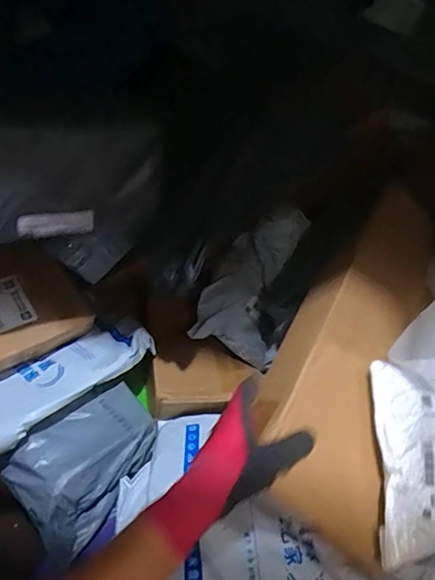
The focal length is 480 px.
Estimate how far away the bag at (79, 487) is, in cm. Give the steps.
Edge pixels: (133, 393), (31, 520)
True size ≈ 21.0 cm
Apparent size = √((133 − 31)² + (520 − 393)²) = 163 px
Depth = focal length × true size / apparent size = 480 × 21.0 / 163 = 61.8 cm
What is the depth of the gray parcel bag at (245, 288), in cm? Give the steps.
Edge pixels: (298, 209), (232, 353)
True size ≈ 24.0 cm
Apparent size = √((298 − 232)² + (353 − 209)²) = 158 px
Depth = focal length × true size / apparent size = 480 × 24.0 / 158 = 72.9 cm
